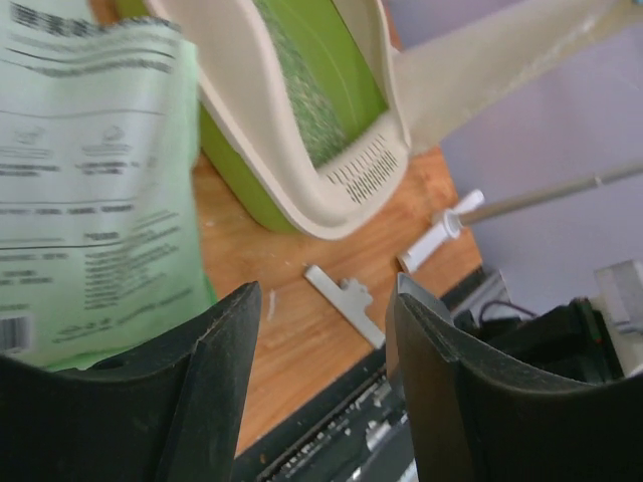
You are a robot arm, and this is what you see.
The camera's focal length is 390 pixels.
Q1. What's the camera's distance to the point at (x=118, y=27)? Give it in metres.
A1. 0.223

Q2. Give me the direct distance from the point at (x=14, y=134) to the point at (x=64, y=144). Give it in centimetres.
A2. 2.5

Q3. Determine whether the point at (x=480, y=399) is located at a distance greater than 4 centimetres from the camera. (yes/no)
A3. Yes.

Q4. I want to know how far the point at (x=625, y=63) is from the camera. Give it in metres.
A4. 0.649

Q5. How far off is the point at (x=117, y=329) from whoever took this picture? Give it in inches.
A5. 10.0

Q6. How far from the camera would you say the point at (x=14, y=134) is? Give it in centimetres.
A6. 21.3

